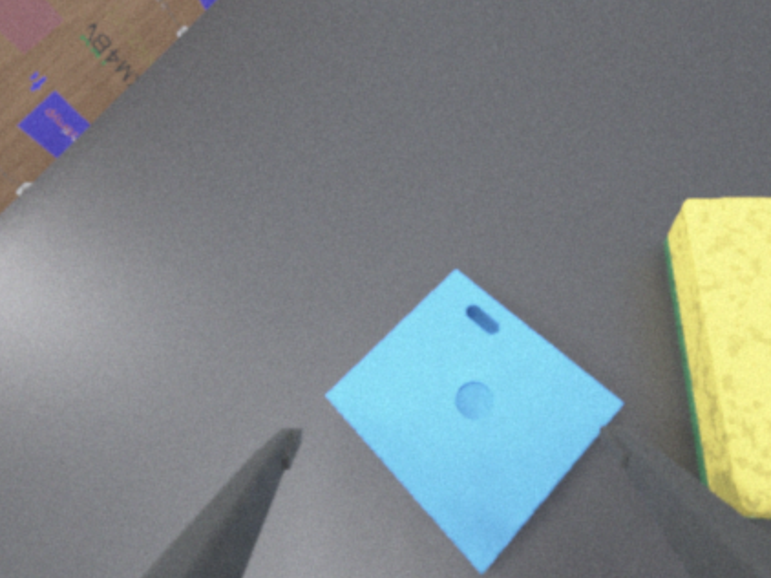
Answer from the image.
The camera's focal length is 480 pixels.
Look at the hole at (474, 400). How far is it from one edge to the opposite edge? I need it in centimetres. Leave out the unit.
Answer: 1.4
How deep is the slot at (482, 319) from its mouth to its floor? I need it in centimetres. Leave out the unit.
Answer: 1.2
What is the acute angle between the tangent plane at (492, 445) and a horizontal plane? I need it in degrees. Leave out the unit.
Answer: 0
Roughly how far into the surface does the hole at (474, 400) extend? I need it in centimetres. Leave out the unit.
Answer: 0.4
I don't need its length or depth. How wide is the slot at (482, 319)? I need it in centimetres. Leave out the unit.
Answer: 0.6
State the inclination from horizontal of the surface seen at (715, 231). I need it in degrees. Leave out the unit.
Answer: 0
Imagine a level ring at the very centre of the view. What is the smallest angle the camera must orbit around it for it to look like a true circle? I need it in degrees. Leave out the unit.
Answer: 30
